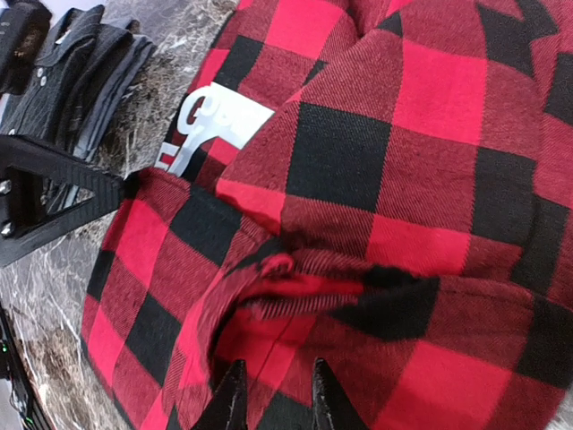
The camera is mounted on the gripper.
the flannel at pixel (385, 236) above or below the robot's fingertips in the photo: above
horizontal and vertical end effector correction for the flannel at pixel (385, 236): 39mm right and 33mm up
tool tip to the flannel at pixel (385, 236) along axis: 33mm
